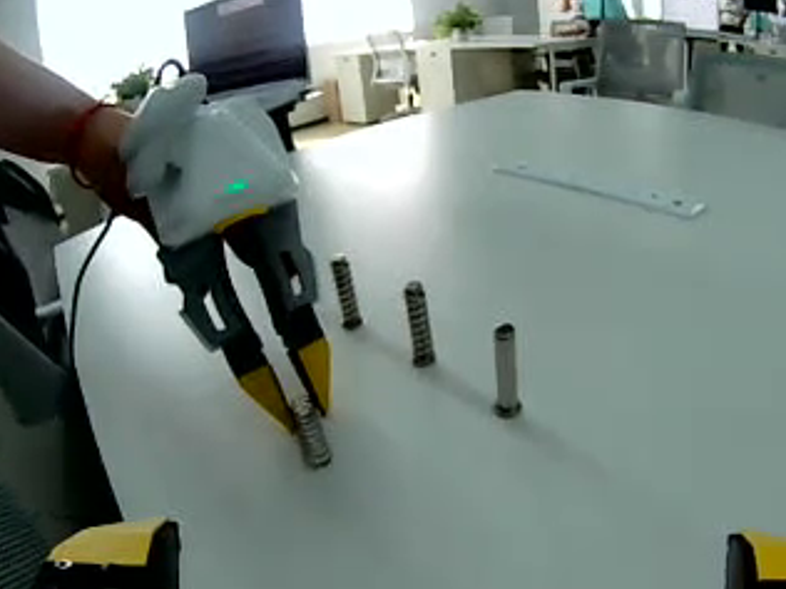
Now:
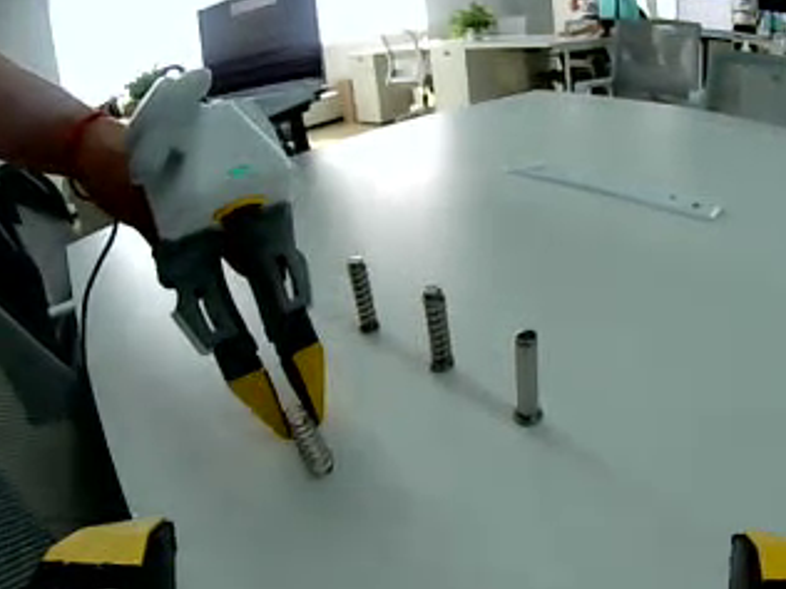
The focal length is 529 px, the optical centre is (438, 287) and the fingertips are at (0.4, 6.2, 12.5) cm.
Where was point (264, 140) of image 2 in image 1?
[261, 147]
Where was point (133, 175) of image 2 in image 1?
[131, 186]
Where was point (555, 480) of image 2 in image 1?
[547, 476]
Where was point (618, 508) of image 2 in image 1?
[603, 501]
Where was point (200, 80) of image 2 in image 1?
[195, 85]
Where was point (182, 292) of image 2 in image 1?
[187, 289]
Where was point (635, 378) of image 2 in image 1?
[618, 374]
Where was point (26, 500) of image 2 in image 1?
[17, 499]
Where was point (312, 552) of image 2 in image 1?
[300, 544]
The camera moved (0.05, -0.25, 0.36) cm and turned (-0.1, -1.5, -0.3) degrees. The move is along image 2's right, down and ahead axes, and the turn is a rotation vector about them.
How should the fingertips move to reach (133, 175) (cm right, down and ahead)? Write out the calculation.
Match in image 1: (131, 186)
Lens distortion: too large to triangulate
Estimated depth ≈ 20.9 cm
Right of the camera ≈ -14.0 cm
Down from the camera ≈ -5.2 cm
From the fingertips = (right, down, depth) − fingertips = (-14.0, -5.2, 20.9) − (0.4, 6.2, 12.5) = (-14.4, -11.4, 8.4) cm
Would the fingertips close on that exact spot? no
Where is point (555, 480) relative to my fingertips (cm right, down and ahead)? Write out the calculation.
Match in image 1: (547, 476)
Lens distortion: small
With the camera's turn undone = (547, 476) rotated by (0.1, 1.5, 0.3) degrees = (560, 477)
Shift in x = 560 − 555 = 5 px, too small to triangulate
Estimated depth ≈ 25.5 cm
Right of the camera ≈ 6.0 cm
Down from the camera ≈ 10.0 cm
From the fingertips = (right, down, depth) − fingertips = (6.0, 10.0, 25.5) − (0.4, 6.2, 12.5) = (5.6, 3.8, 13.0) cm
Would the fingertips close on that exact spot? no
